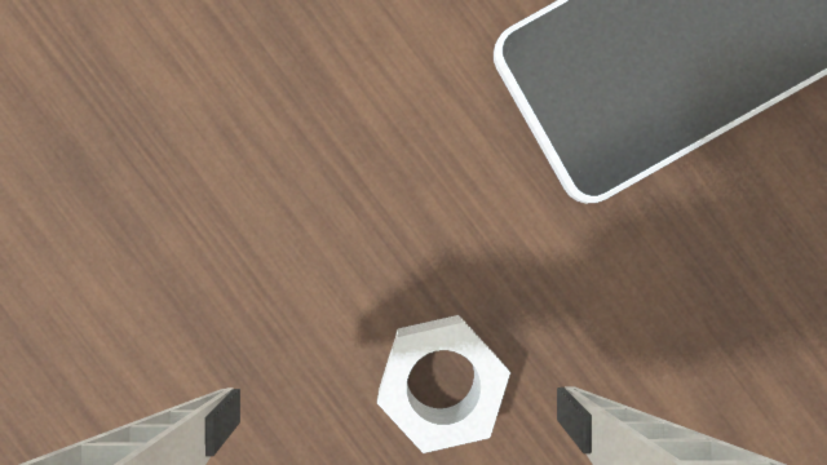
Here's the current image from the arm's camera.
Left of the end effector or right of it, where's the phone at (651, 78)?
right
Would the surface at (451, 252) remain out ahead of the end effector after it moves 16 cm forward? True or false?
false
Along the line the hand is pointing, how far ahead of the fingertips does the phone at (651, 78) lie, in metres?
approx. 0.058 m
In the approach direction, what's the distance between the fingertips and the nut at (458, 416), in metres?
approx. 0.049 m
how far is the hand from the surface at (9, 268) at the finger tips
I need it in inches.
approx. 6.1 in
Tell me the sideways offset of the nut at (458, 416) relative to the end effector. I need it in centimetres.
right by 2.0 cm
